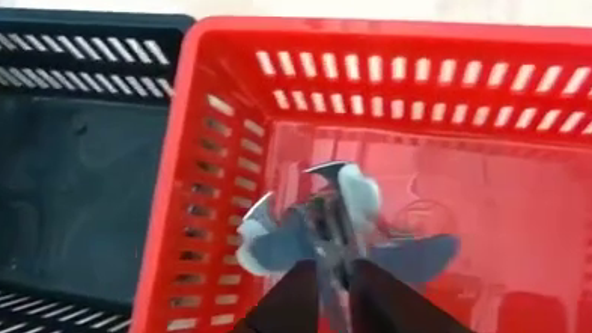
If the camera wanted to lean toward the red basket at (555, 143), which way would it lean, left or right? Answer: right
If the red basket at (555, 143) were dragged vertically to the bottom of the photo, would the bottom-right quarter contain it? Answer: yes
